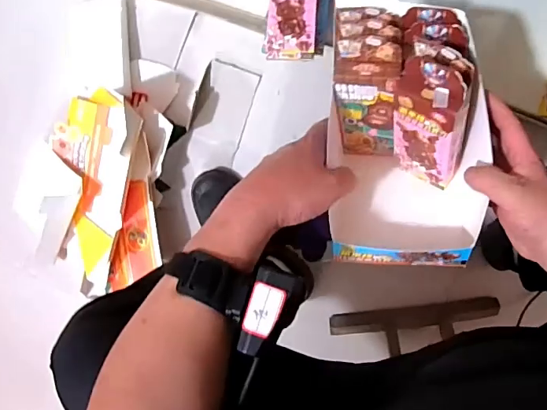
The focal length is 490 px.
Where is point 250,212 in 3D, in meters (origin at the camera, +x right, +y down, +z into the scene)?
(-0.017, 0.006, 0.368)

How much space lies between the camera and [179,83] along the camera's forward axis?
0.829 metres

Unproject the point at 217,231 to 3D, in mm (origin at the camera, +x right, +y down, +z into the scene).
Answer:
(-42, 20, 364)

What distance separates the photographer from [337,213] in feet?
1.581

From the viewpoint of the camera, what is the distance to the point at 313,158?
1.358ft

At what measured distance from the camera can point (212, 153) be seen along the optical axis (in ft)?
2.775

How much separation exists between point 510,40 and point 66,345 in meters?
0.687

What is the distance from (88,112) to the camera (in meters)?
0.797

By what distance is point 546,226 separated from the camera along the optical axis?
359 millimetres

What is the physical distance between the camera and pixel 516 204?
36.8cm

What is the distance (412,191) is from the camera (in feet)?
1.581

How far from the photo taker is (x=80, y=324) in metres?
0.426

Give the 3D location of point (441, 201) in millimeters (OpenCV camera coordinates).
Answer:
(169, -2, 470)

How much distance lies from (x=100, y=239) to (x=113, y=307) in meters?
0.403
